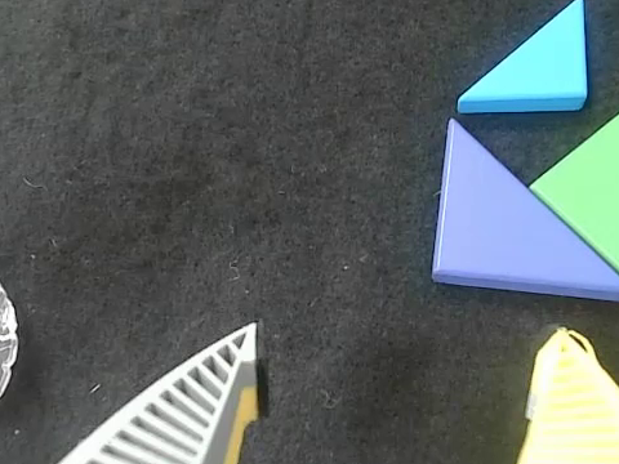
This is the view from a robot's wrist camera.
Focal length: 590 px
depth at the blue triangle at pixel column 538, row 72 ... 16.5 centimetres
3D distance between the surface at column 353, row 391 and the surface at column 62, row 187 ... 11.6 centimetres
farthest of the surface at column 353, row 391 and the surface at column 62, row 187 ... the surface at column 62, row 187
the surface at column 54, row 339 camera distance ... 17.3 centimetres
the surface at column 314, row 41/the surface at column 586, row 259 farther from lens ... the surface at column 314, row 41
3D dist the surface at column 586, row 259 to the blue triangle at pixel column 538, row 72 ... 5.5 centimetres
